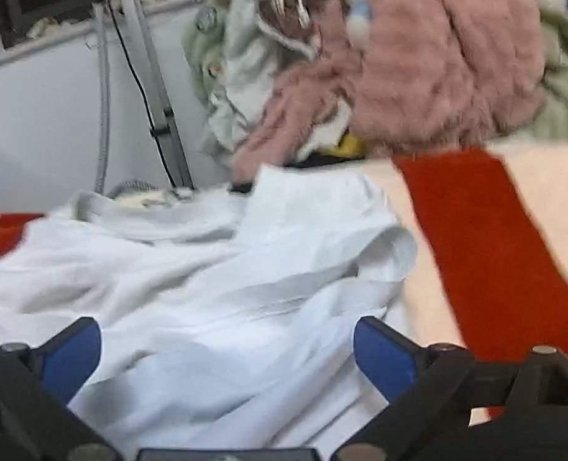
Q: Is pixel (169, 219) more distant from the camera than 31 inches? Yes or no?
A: No
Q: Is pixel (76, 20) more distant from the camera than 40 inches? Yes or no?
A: Yes
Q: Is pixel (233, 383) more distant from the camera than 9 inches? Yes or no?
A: No
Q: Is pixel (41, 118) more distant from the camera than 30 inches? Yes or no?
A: Yes
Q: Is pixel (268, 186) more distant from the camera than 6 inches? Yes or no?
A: Yes
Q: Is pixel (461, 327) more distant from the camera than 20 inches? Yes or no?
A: No
